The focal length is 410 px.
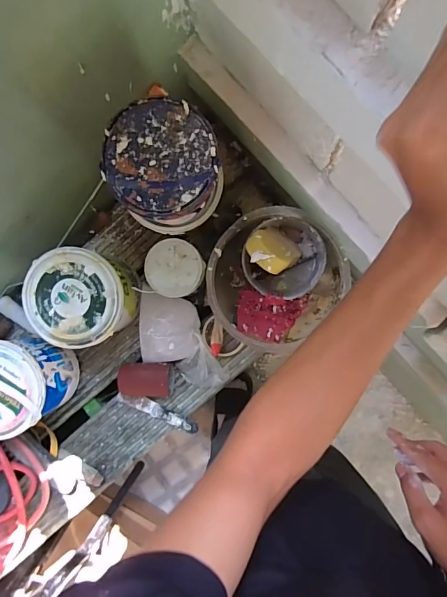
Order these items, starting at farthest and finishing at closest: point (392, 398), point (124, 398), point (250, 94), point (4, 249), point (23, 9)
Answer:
point (392, 398) → point (124, 398) → point (4, 249) → point (250, 94) → point (23, 9)

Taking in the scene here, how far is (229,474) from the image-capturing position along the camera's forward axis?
31.1cm

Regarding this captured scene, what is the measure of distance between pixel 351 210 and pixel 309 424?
40.4 centimetres

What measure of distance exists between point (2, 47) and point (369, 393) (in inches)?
53.27

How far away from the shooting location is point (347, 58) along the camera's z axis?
362 mm

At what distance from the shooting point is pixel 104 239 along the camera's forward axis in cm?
90.8

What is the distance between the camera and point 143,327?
0.85 m

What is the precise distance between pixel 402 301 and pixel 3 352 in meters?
0.68

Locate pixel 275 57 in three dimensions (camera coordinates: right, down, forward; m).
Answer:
(0.052, -0.244, 0.423)

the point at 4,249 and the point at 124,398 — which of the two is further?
the point at 124,398

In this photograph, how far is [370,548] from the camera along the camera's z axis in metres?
0.43

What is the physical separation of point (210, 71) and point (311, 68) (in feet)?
1.05

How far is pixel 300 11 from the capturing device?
0.36 m

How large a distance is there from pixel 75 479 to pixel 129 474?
1.688 feet

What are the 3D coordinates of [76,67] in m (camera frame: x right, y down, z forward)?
(-0.197, -0.309, 0.553)

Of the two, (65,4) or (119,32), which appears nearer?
(65,4)

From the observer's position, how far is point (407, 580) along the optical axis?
43.3cm

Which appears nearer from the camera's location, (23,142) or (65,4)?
(65,4)

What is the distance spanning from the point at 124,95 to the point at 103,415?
0.66m

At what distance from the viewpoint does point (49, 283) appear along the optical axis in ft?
2.38

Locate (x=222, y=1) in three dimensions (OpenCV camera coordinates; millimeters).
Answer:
(-1, -300, 423)

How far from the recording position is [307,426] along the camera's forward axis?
32.2 centimetres

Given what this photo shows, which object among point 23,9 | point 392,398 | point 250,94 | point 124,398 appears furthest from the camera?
point 392,398
